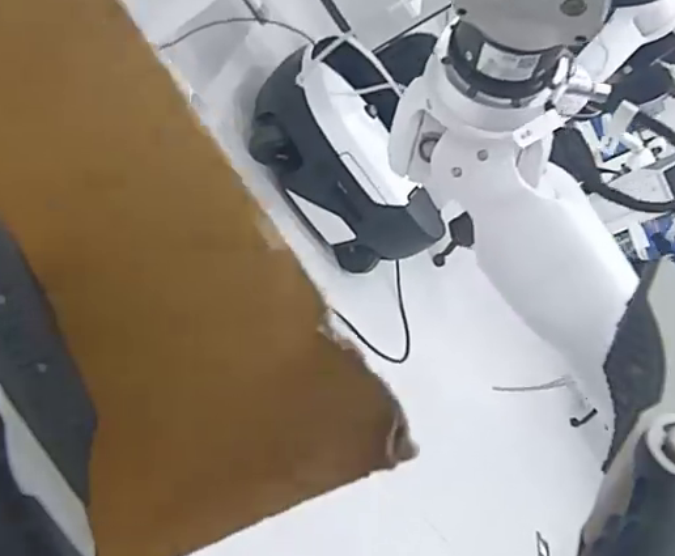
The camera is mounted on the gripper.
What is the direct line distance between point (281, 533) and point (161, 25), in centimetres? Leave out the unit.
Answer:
125
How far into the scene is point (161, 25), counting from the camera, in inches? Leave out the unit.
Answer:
60
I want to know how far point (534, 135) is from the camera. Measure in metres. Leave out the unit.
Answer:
0.37
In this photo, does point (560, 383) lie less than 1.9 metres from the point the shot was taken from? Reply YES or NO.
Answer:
NO
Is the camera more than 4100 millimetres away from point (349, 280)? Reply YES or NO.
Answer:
NO
